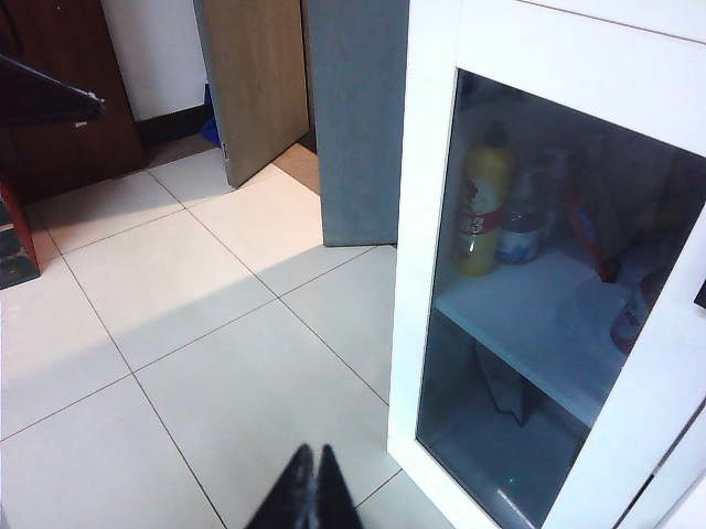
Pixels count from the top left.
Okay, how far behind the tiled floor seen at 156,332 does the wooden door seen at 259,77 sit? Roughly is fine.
About 0.45 meters further away.
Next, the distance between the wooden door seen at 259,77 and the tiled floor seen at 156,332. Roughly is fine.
Roughly 0.97 meters in a straight line.
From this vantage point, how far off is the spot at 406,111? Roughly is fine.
The spot at 406,111 sits about 0.59 meters away.
